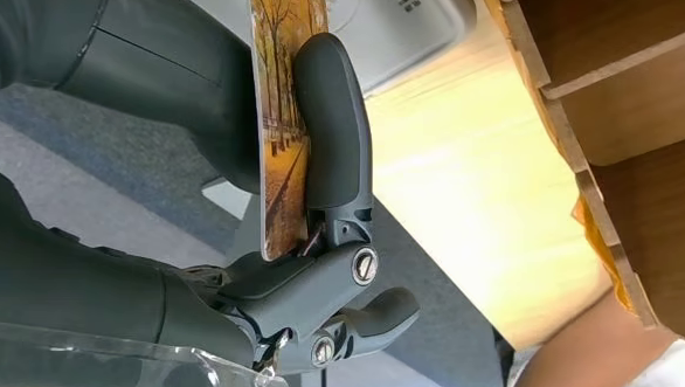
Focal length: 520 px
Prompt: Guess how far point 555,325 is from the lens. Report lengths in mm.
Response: Looks like 530 millimetres.

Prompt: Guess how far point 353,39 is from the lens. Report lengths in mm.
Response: Looks like 193 millimetres.

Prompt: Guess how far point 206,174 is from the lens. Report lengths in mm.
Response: Looks like 1733 millimetres.

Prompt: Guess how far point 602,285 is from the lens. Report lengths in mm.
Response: Looks like 467 millimetres.

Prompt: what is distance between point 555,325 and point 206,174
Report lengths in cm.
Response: Around 138.9 centimetres.

